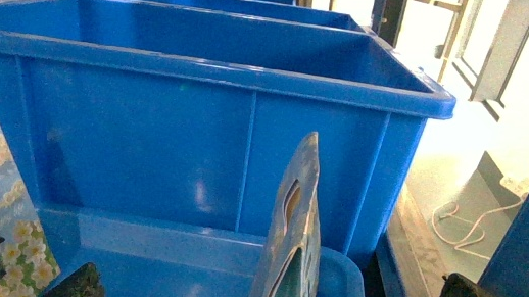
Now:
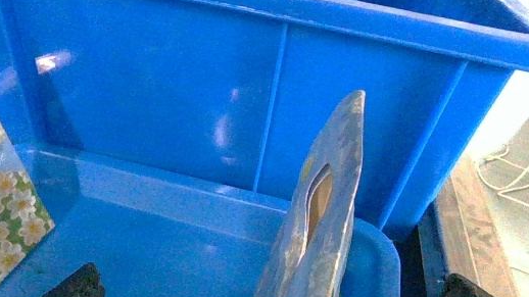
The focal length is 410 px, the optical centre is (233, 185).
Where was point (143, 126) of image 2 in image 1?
[139, 180]
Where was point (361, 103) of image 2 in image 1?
[315, 139]
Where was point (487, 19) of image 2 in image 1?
[403, 85]
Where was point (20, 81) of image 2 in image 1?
[33, 149]
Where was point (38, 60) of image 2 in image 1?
[48, 131]
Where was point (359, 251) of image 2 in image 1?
[328, 274]
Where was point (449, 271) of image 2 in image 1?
[403, 284]
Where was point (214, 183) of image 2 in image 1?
[199, 226]
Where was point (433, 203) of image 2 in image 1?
[385, 233]
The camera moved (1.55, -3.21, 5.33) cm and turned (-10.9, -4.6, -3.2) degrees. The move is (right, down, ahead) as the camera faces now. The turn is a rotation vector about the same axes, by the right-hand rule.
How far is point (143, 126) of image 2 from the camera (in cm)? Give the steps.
In image 1: (139, 180)
Lens distortion: small
Without the rotation = (139, 180) rotated by (10.9, 4.6, 3.2) degrees = (174, 97)
Parallax in x = 174 - 143 = 31 px
Pixels from centre = 174 - 233 = -59 px
Depth = (focal length × move right - pixels from centre × move ahead) / parallax = (410 × 1.55 - (-59) × 5.33) / 31 = (635.5 - (-314.47)) / 31 = 949.97 / 31 = 30.6 cm
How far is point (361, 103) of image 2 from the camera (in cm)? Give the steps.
In image 1: (315, 139)
Lens distortion: small
Without the rotation = (315, 139) rotated by (10.9, 4.6, 3.2) degrees = (359, 61)
Parallax in y = 61 - 103 = -42 px
Pixels from centre = 61 - 185 = -124 px
Depth = (focal length × move down - pixels from centre × move ahead) / parallax = (410 × (-3.21) - (-124) × 5.33) / (-42) = (-1316.1 - (-660.92)) / (-42) = -655.18 / (-42) = 15.6 cm
